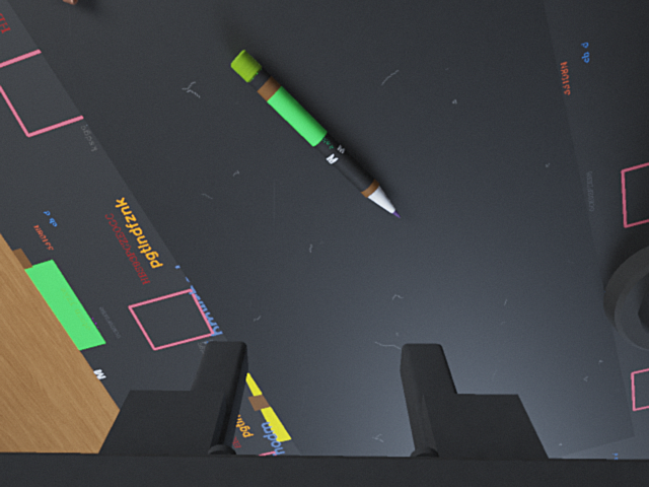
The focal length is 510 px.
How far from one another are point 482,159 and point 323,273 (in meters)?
0.14

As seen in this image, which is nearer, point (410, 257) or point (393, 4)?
point (393, 4)

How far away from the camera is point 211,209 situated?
1.171ft

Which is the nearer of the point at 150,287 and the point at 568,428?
the point at 150,287

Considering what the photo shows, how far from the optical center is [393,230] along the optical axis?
1.194 feet

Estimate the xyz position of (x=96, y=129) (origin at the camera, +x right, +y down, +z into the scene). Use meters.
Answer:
(-0.149, -0.075, 0.331)

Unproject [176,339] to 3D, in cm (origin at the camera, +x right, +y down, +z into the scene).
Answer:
(-12.0, 7.8, 41.0)

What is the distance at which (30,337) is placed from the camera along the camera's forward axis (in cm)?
154.3

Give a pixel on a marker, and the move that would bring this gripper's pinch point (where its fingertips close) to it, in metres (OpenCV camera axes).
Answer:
[310, 129], offset (-0.009, -0.103, 0.179)

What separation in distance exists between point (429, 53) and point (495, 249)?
0.15 m

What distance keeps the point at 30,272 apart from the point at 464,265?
32.7 cm

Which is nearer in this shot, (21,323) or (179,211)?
(179,211)

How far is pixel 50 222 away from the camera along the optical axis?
362 millimetres

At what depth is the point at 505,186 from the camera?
348 mm

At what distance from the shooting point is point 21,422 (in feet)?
5.60

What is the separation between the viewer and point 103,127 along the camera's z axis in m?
0.33

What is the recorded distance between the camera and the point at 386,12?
0.30 metres

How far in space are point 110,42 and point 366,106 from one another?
16.2 cm
